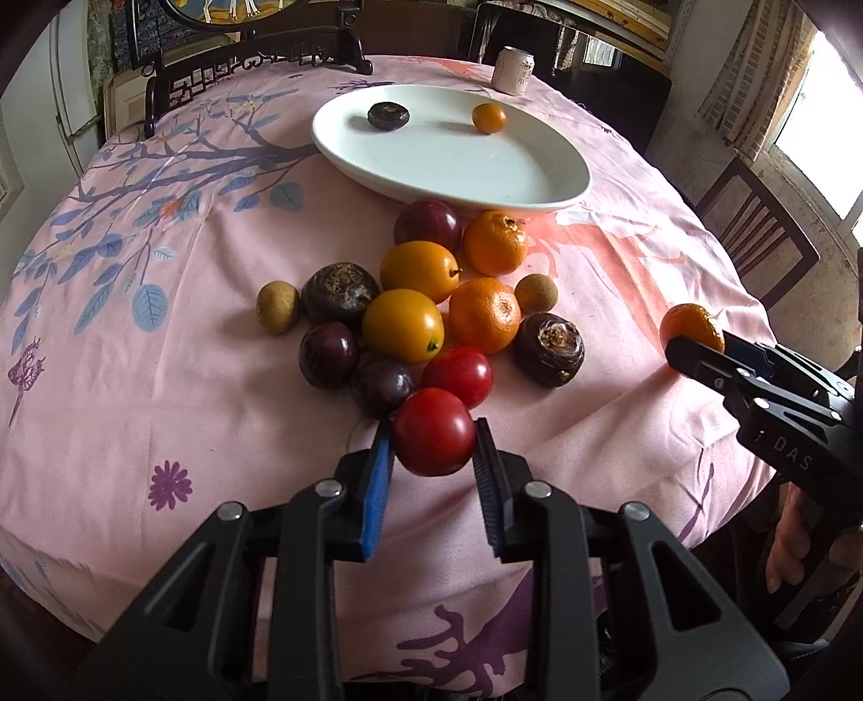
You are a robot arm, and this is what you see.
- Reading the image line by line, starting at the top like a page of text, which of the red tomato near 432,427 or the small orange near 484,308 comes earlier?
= the small orange
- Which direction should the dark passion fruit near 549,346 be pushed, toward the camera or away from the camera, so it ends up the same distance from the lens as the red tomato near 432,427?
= toward the camera
